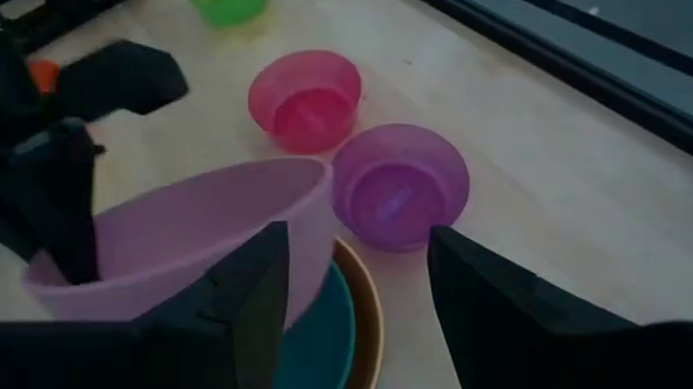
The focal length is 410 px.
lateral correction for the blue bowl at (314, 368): Left by 0.4 inches.
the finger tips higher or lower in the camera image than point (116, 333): Higher.
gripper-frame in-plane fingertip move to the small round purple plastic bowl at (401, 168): Right by 2.9 inches; down by 3.3 inches.
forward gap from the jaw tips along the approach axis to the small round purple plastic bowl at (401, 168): 11.2 inches.
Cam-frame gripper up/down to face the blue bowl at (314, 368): Down.
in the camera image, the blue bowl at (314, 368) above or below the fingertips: Below.
